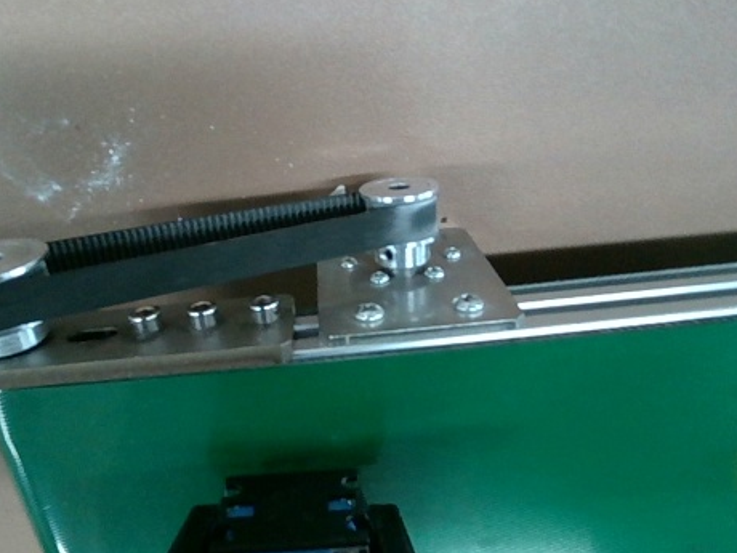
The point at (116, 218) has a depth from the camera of 19.7 centimeters.
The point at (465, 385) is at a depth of 15.2 centimeters.
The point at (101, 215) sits 19.6 centimeters from the camera.
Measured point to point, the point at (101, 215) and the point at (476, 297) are 12.1 centimeters apart.
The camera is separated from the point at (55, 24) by 17.3 centimeters.
